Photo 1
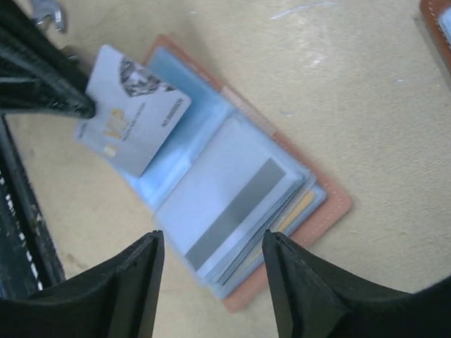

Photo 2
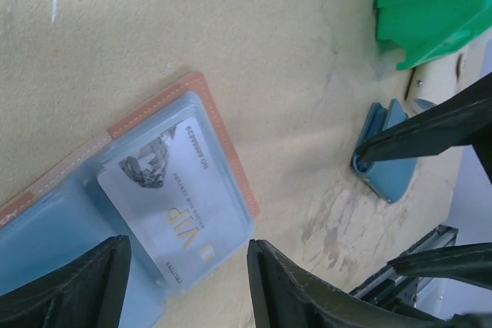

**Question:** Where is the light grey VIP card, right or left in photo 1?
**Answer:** left

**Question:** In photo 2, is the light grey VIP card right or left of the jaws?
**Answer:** left

